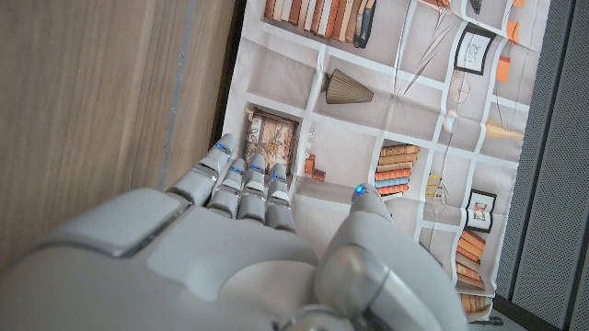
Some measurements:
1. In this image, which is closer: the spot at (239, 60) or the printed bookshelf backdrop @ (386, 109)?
spot at (239, 60)
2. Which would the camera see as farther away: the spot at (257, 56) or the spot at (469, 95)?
spot at (469, 95)
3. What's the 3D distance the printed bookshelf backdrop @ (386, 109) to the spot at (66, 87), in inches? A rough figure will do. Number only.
22
